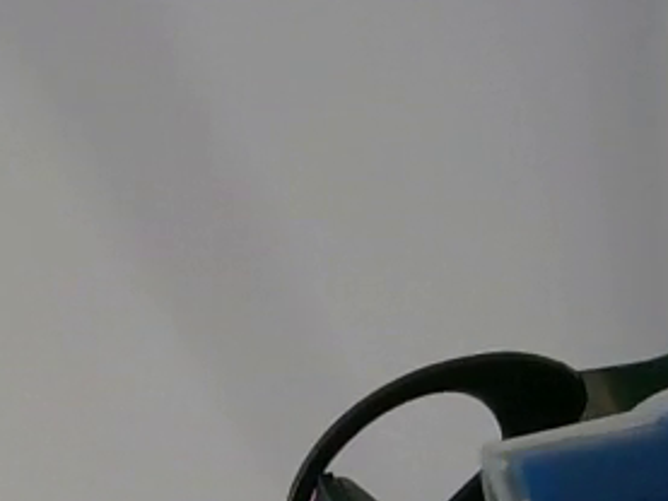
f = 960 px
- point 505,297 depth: 59.1 centimeters
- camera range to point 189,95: 46.1 centimeters
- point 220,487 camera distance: 64.8 centimeters
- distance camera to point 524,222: 55.8 centimeters
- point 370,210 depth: 52.8 centimeters
